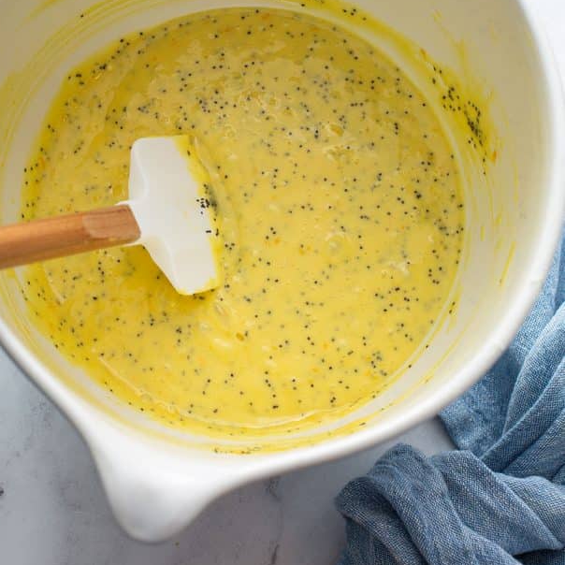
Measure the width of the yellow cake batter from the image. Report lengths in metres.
0.210 meters

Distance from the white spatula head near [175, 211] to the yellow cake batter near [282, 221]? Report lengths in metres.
0.054 meters

